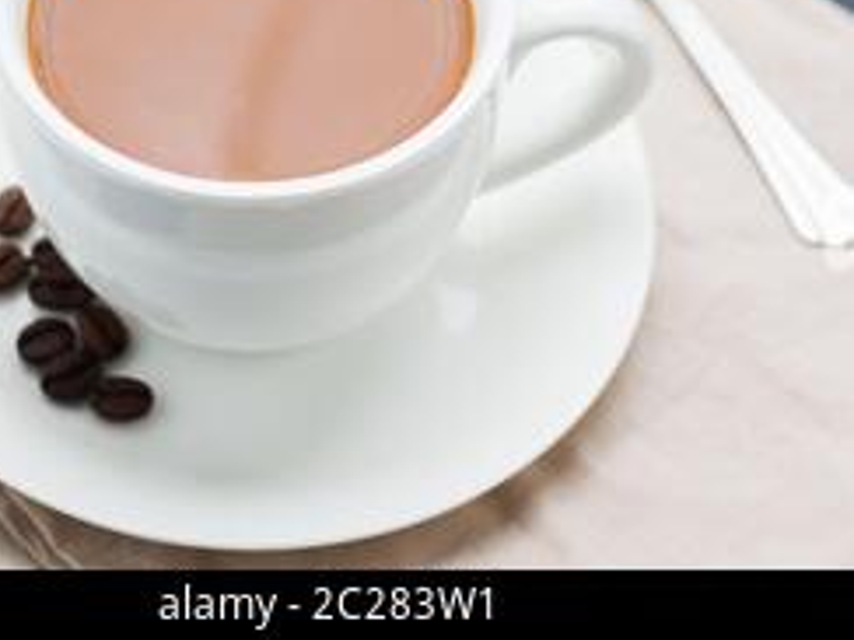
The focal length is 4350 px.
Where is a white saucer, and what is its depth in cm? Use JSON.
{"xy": [250, 410], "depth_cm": 76.3}
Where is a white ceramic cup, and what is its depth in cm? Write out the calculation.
Position in the image: (327, 215)
Edges: (19, 166), (642, 26)
Apparent span = sqrt((642 - 19)^2 + (166 - 26)^2) = 639 px
Physical span ≈ 10.9 cm
Distance from the camera = focal length * physical span / apparent span = 4350 * 10.9 / 639 = 74.2 cm
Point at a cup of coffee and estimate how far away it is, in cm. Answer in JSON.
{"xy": [278, 68], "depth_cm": 74.7}
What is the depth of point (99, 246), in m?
0.740
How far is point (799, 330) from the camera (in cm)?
79.2
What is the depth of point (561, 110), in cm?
77.9
